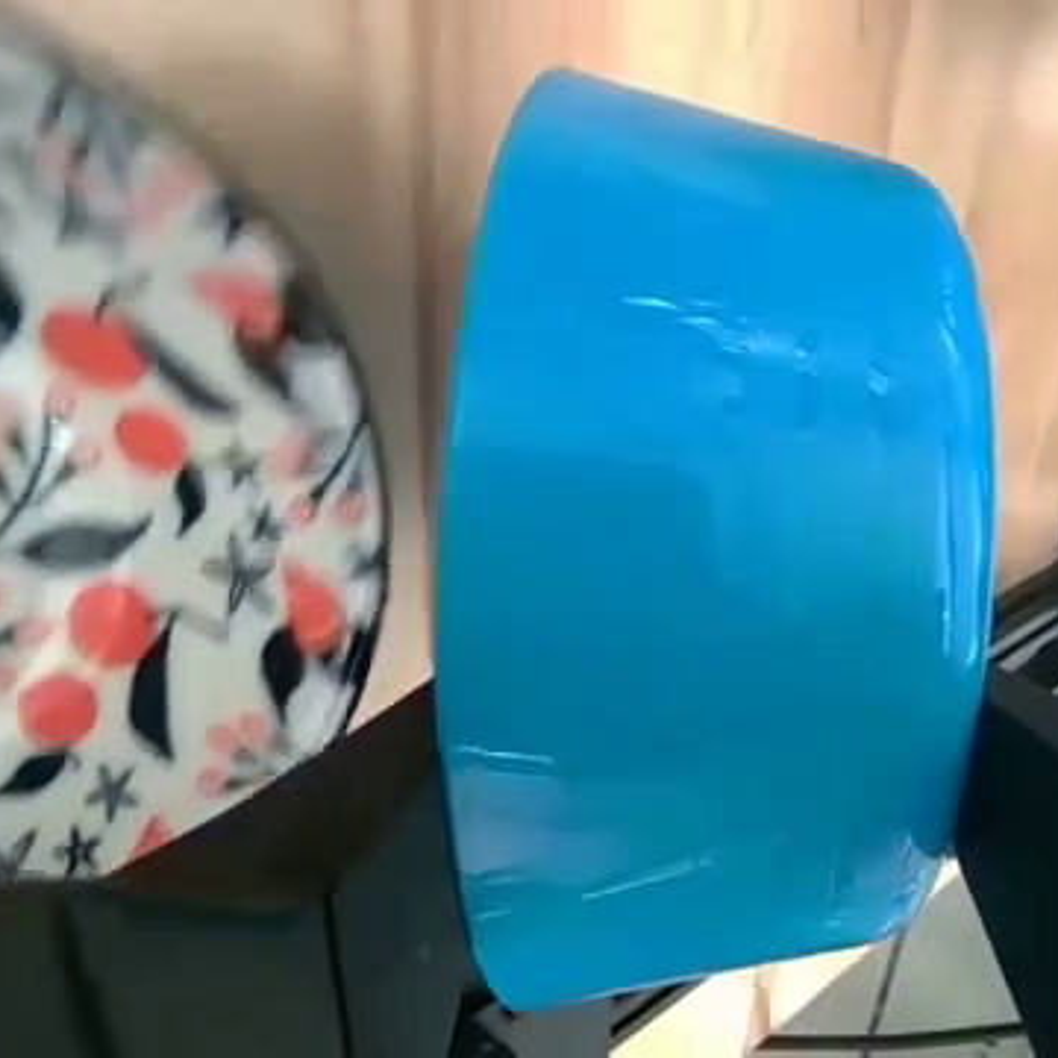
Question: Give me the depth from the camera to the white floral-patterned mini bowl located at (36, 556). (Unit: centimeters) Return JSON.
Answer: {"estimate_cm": 13.3}

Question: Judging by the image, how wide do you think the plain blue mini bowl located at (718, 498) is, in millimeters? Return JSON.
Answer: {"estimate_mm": 48}

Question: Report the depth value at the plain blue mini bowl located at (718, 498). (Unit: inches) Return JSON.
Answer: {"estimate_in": 3.0}

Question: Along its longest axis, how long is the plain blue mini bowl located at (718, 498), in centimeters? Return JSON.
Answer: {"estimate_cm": 8.3}

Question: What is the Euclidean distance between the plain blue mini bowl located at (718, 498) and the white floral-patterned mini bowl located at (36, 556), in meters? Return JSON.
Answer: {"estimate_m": 0.108}

